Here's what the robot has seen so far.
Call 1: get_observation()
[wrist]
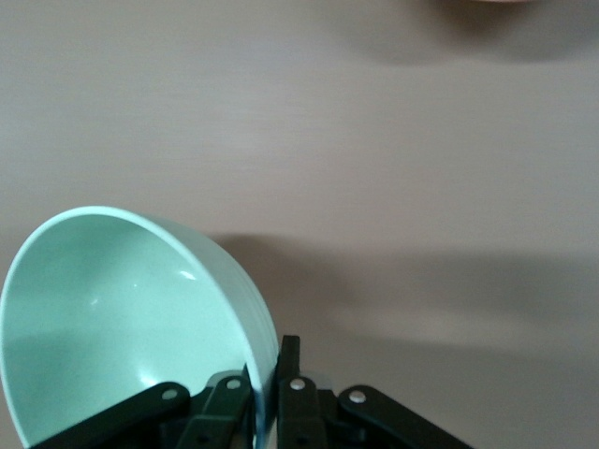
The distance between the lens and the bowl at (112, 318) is 19.1cm.
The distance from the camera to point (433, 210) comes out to 19.3cm.
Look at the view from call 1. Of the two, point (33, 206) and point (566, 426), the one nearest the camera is point (566, 426).
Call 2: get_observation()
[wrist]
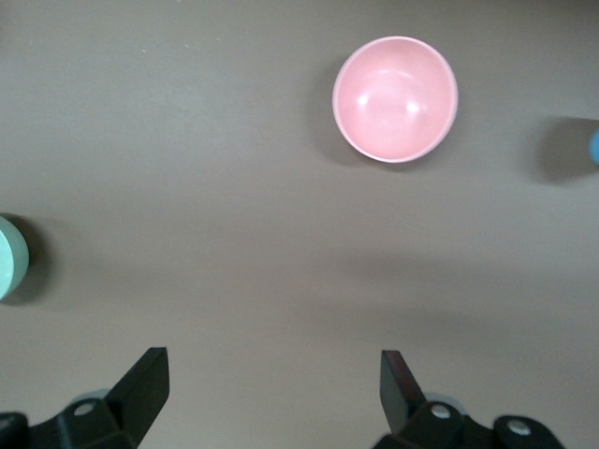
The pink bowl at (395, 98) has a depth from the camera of 44.3cm.
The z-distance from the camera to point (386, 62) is 42.4cm.
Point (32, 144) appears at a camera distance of 49.0cm.
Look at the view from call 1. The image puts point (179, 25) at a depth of 20.8cm.
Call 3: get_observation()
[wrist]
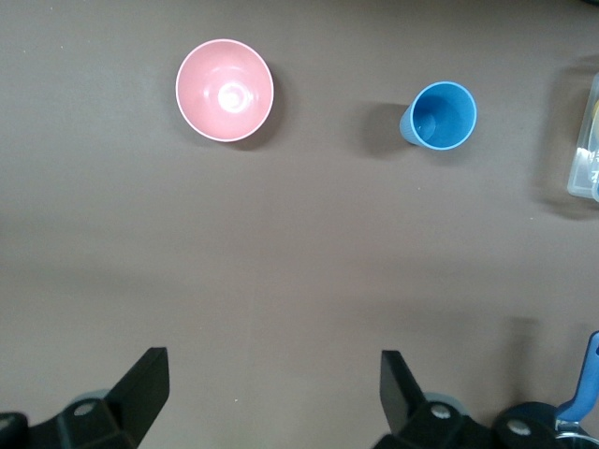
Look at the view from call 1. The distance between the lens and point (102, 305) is 18.7cm.
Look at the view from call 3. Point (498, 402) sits 62.3cm from the camera.
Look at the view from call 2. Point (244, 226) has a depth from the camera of 48.8cm.
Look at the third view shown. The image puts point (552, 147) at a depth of 55.5cm.
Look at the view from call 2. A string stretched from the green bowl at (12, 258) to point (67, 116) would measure 19.7cm.
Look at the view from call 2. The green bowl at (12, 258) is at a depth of 46.1cm.
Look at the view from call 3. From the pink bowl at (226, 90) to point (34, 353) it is 55.4cm.
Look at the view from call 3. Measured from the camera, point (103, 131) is 55.9cm away.
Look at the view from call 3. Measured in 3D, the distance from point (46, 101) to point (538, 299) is 84.6cm.
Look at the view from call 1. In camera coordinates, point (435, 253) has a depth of 19.5cm.
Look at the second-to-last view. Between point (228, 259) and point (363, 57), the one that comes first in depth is point (363, 57).
